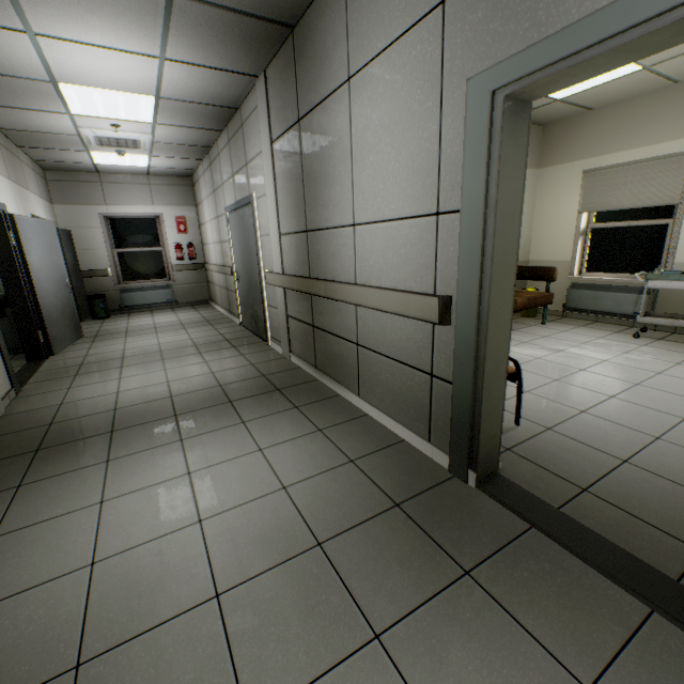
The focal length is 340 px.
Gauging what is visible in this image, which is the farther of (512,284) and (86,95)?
(86,95)

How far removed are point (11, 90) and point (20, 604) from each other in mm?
5161

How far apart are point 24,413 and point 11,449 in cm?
82

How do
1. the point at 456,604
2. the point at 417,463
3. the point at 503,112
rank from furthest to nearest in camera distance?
1. the point at 417,463
2. the point at 503,112
3. the point at 456,604

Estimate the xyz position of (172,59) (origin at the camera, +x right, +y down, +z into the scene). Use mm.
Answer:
(-1685, -2812, 3402)

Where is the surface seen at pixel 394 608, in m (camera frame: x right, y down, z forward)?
(0.22, 1.11, 1.42)

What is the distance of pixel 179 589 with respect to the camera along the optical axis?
1541 mm

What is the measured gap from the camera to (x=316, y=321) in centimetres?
369

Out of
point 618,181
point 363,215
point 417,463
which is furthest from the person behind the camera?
point 618,181

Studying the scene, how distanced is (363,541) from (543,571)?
82 cm

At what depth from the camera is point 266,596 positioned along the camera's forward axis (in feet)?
4.89

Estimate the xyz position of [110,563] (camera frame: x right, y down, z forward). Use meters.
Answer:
(-1.14, 1.09, 1.69)

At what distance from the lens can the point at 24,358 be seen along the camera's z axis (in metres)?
5.23

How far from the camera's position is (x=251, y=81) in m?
3.91

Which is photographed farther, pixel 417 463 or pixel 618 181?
pixel 618 181

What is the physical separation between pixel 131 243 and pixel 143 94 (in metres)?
5.46

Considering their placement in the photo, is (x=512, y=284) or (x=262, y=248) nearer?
(x=512, y=284)

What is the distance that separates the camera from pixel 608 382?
11.3 feet

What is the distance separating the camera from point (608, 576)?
4.90 feet

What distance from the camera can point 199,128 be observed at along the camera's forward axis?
535cm

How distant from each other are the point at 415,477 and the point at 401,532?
0.46 meters

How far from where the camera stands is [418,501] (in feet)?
6.54

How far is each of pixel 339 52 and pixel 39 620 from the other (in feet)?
12.1
